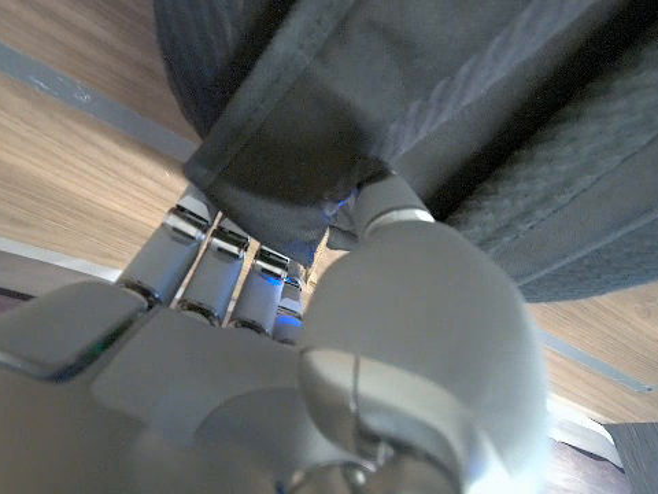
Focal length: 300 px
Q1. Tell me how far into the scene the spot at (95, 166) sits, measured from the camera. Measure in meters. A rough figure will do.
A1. The depth is 0.19 meters.

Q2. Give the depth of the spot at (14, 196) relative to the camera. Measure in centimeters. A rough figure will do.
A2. 22 centimeters, roughly.

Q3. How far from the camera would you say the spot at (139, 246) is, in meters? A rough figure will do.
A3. Close to 0.27 meters.

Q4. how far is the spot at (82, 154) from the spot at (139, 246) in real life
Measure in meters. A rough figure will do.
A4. About 0.10 meters, straight-line.

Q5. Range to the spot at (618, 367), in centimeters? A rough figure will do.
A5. It's about 41 centimeters away.

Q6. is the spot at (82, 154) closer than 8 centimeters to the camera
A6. No

